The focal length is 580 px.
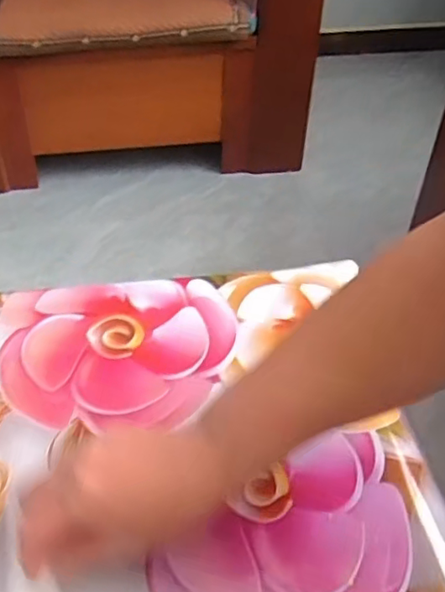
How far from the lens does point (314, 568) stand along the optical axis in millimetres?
364

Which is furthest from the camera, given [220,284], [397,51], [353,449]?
[397,51]

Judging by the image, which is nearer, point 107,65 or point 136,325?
point 136,325

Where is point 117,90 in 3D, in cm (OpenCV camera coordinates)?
(-27.5, -52.8, 144.3)

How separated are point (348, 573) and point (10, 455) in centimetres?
23.6

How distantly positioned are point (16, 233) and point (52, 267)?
0.122 metres

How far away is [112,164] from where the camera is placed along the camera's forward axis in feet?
5.350

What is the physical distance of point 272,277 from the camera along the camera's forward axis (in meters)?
0.558

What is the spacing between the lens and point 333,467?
41.5 cm

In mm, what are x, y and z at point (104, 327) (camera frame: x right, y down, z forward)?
(-106, 28, 506)

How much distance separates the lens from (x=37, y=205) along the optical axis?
58.29 inches

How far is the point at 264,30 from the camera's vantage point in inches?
55.84

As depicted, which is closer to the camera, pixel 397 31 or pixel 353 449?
pixel 353 449

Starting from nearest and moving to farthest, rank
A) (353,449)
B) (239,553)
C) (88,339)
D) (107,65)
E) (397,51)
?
(239,553) < (353,449) < (88,339) < (107,65) < (397,51)

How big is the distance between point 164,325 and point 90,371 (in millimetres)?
80

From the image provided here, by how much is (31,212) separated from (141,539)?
4.177ft

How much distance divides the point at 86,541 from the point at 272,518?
12.4 centimetres

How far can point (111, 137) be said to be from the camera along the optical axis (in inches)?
63.84

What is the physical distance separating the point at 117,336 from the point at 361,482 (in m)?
0.224

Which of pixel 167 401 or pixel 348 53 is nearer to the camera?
pixel 167 401

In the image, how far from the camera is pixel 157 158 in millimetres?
1718

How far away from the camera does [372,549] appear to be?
0.373m

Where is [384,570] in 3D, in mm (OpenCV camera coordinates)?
(94, 163, 365)
